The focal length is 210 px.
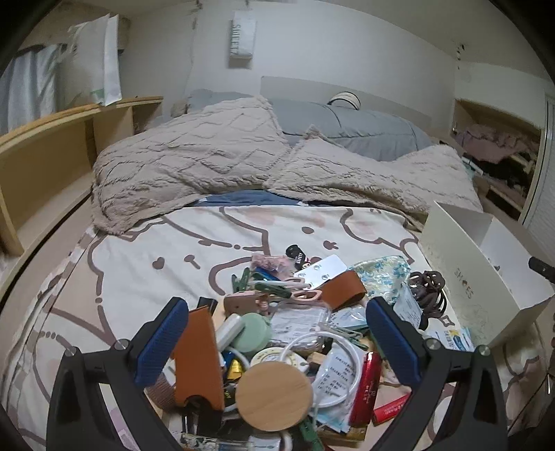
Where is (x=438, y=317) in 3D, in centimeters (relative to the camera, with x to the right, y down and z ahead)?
(26.6, 13.0, 25.5)

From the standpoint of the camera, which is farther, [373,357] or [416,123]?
[416,123]

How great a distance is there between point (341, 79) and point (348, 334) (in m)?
1.25

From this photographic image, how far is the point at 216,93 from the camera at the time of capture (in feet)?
2.40

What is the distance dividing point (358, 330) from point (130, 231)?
44.5 centimetres

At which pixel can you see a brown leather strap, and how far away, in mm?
[199,354], 169 mm

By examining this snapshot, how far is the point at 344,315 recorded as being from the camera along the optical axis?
0.24 meters

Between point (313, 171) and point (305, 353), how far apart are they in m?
0.47

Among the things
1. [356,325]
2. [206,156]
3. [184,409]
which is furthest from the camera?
[206,156]

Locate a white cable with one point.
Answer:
[358, 369]

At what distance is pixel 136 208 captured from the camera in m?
0.39

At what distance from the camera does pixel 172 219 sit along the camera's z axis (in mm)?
426

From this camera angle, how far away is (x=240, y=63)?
83.7cm

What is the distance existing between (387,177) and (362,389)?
21.76 inches

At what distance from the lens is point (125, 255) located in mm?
313

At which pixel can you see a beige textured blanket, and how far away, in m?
[194, 167], 0.507 m

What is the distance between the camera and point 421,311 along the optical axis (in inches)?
9.76

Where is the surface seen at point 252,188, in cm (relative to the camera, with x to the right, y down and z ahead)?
(-6.2, -13.3, 55.7)

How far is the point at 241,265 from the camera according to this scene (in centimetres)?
34.5

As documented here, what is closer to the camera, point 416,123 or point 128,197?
point 128,197

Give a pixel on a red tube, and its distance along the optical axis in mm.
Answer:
(364,389), 158 mm

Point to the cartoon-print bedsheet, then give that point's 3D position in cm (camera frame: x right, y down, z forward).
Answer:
(146, 250), at (-23.5, 2.1, 33.8)

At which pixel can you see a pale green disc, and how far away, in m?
(252,333), 0.215 m
